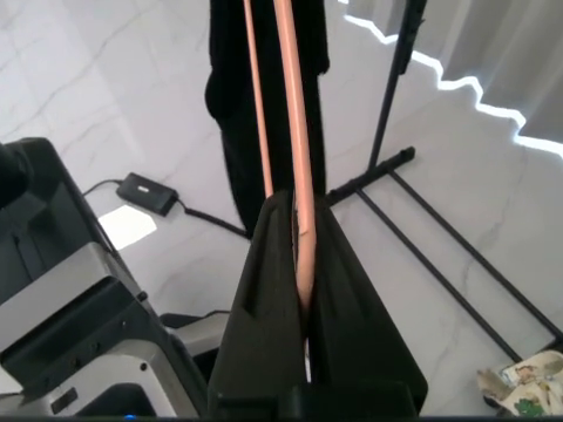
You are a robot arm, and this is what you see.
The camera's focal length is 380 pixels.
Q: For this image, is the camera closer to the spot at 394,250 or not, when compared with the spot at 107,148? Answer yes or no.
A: Yes
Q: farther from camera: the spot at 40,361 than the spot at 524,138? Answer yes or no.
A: No
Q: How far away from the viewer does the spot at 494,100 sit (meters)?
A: 1.39 metres
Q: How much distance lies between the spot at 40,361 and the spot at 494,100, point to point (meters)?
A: 1.54 metres
